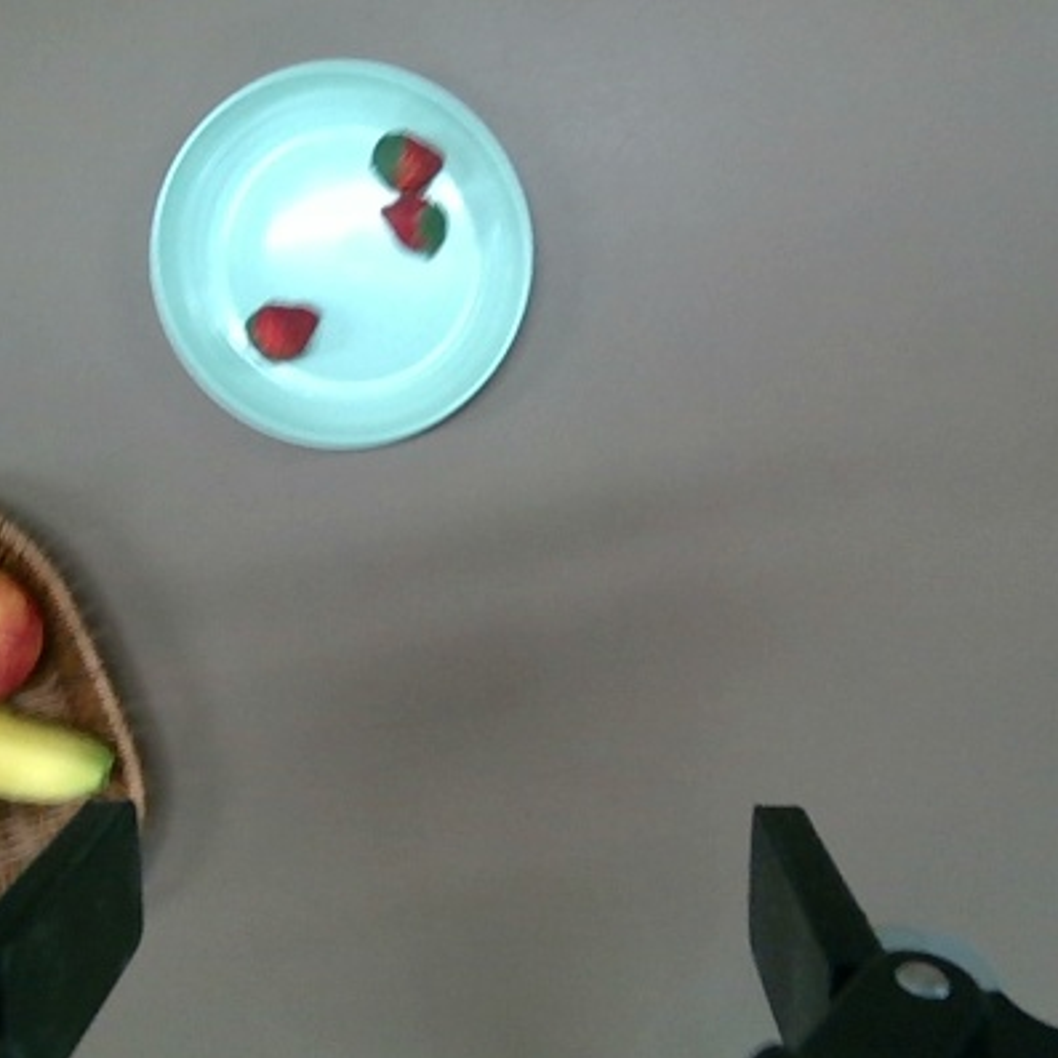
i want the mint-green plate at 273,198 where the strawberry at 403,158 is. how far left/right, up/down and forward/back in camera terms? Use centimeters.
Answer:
7.3 cm right, 1.4 cm up, 2.5 cm back
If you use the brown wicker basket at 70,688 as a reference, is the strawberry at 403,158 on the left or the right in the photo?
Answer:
right
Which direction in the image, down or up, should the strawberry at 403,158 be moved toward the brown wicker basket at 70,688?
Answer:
down
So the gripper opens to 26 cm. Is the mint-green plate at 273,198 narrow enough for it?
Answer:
yes
